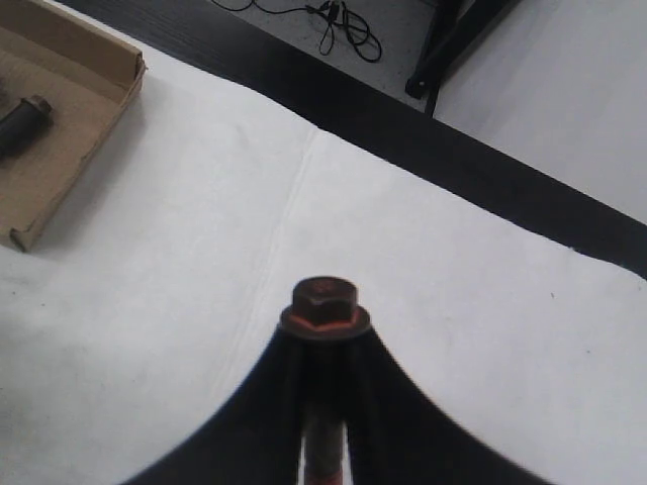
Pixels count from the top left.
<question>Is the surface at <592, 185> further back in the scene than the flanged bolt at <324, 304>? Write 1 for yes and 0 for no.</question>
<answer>1</answer>
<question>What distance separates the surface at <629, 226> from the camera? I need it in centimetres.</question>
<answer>51.8</answer>
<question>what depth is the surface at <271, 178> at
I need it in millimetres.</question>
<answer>393</answer>
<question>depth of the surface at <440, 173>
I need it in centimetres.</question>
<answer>45.6</answer>
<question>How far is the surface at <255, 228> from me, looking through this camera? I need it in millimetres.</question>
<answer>374</answer>
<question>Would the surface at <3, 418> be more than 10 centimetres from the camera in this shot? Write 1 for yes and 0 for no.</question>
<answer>1</answer>
